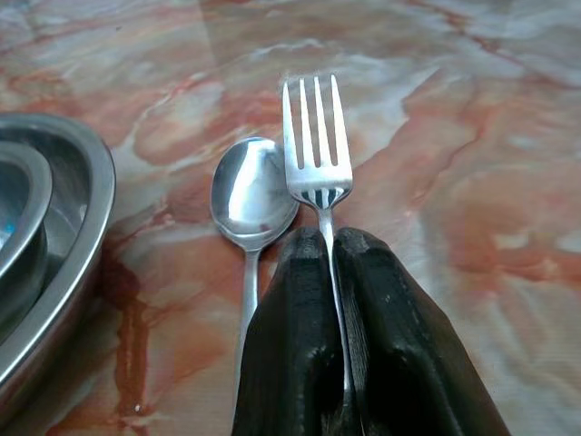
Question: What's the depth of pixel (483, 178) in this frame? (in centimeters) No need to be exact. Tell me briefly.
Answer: In camera coordinates, pixel (483, 178) has a depth of 17cm.

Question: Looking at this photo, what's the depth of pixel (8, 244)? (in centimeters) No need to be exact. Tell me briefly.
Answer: In this image, the depth of pixel (8, 244) is roughly 11cm.

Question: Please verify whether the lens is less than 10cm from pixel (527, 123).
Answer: no

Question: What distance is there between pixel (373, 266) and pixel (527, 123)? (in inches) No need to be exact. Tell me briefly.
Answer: A string stretched from pixel (373, 266) to pixel (527, 123) would measure 7in.

